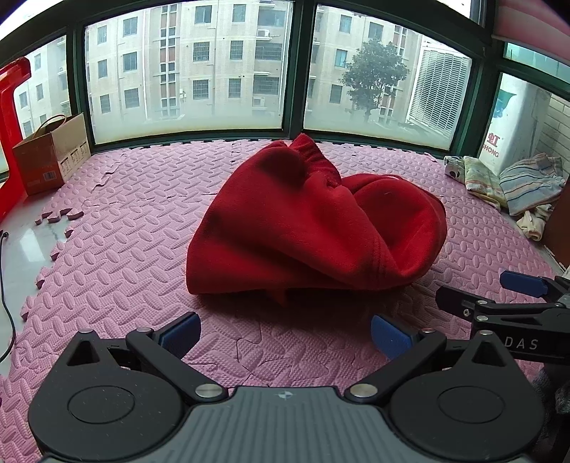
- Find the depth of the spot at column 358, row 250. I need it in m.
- approximately 0.193 metres
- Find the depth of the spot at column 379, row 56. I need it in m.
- approximately 0.563 metres
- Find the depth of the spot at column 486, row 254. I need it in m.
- approximately 0.356 metres
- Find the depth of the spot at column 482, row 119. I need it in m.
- approximately 0.650 metres
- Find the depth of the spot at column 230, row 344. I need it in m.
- approximately 0.222 metres
